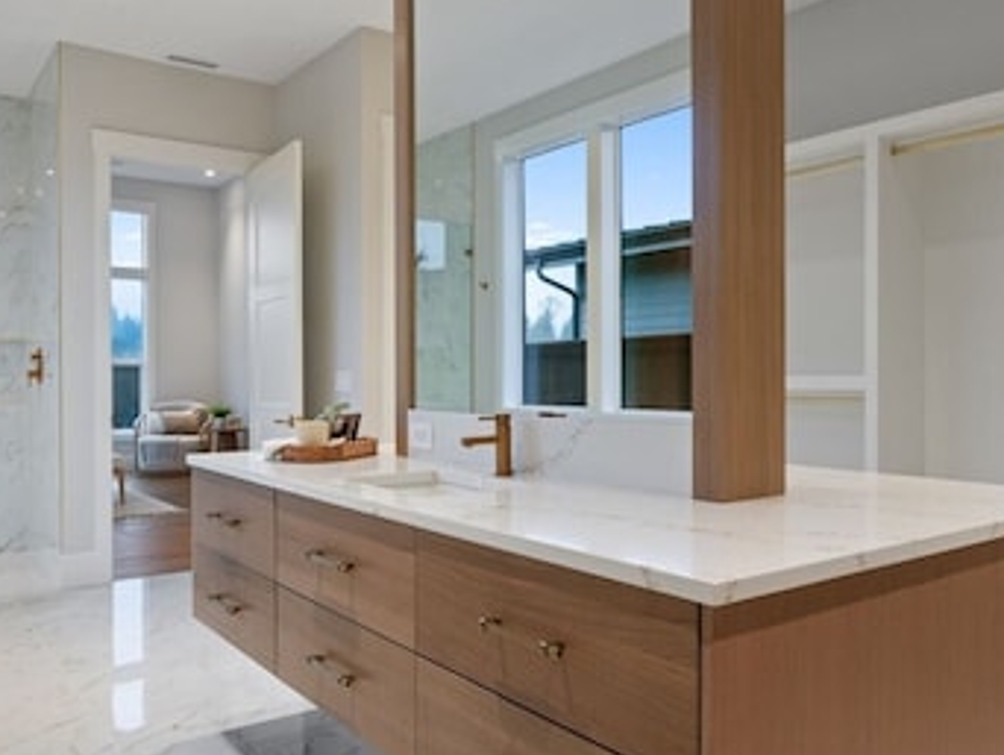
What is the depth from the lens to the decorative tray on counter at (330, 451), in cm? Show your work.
Opposite edges: (269, 455), (378, 448)
True size across the view ≈ 30.5 cm
Size in pixels = sqrt((378 - 269)^2 + (455 - 448)^2) = 109 px
Focal length ≈ 860 px
Depth = focal length * true size / size in pixels = 860 * 30.5 / 109 = 240.6 cm
